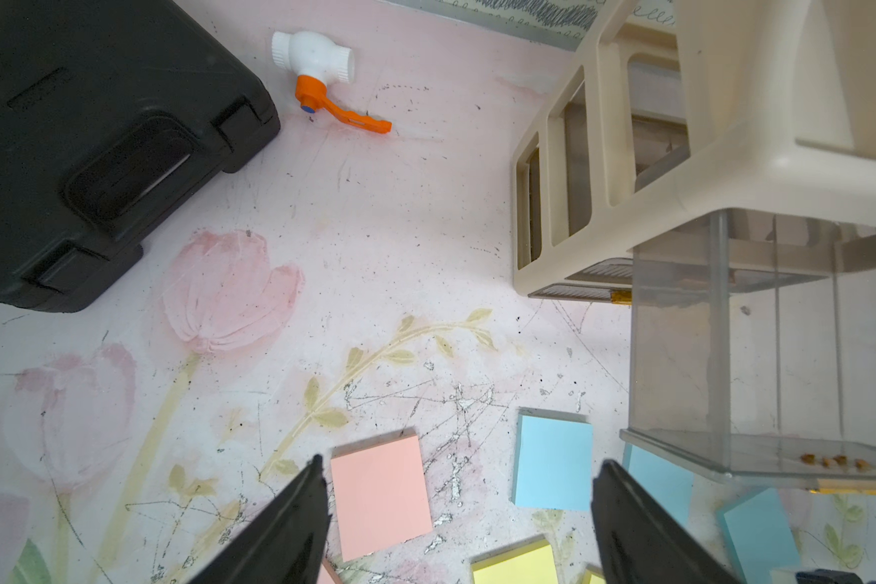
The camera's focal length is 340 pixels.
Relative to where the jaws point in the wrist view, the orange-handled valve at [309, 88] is 10.5 centimeters up.
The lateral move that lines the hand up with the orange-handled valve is 14.6 centimeters left.
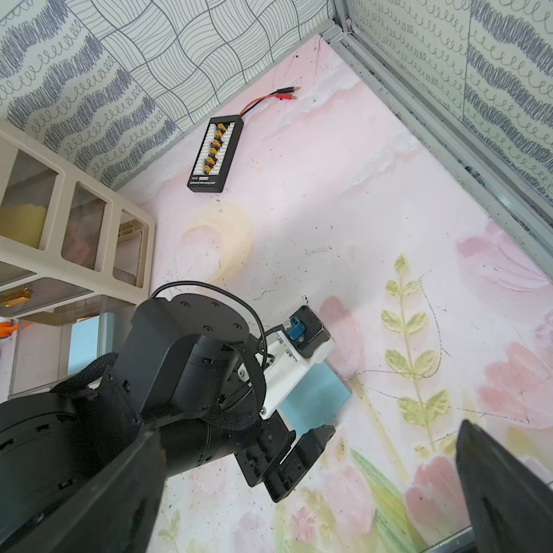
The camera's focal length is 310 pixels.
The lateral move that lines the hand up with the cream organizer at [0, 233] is 33.9 centimeters left.
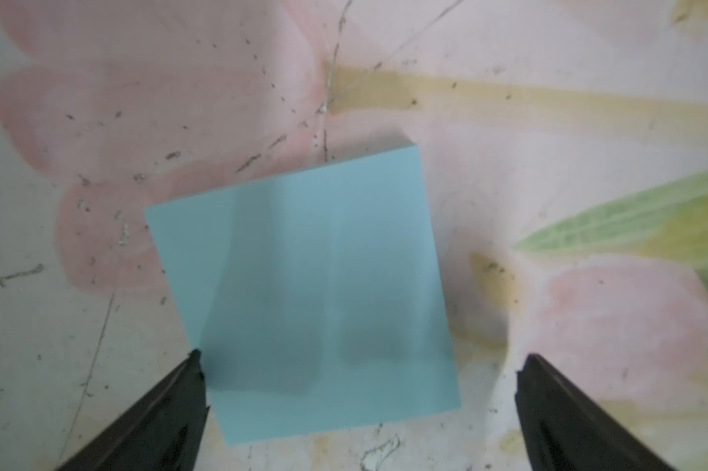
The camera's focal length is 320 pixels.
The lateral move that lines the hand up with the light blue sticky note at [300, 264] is 1.8 centimeters left.
